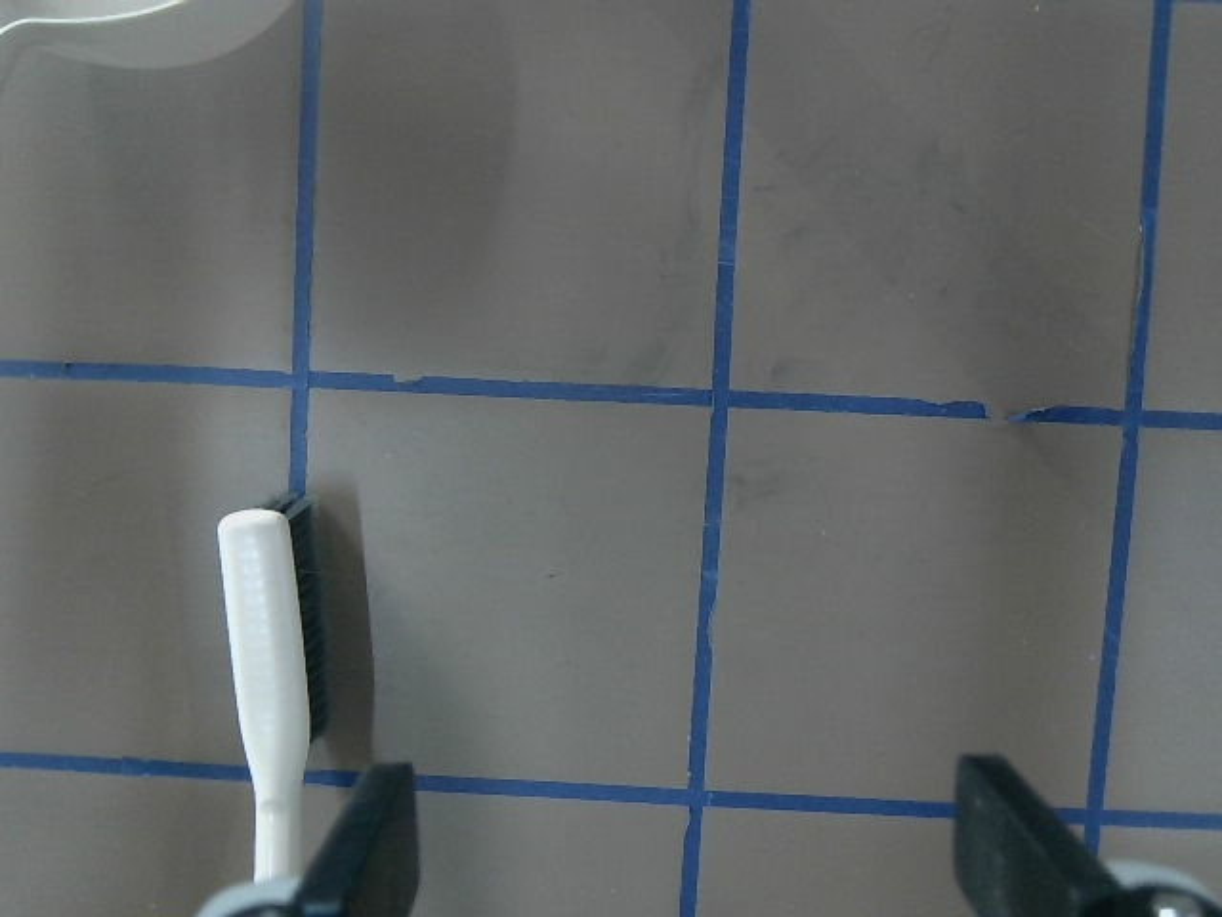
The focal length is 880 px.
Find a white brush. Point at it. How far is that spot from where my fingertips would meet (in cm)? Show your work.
Where the fingertips would meet: at (682, 784), depth ≈ 16.0 cm
White brush: at (256, 545), depth ≈ 46.4 cm
Forward = object depth − fingertip depth = 46.4 − 16.0 = 30.4 cm
Right of the fingertips ≈ -20.3 cm
Down from the fingertips ≈ -1.1 cm
Straight-line distance = √(forward² + right² + down²) = √(30.4² + (-20.3)² + (-1.1)²) = 36.6 cm
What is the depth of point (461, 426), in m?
0.514
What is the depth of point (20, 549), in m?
0.524
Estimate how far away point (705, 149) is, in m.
0.500
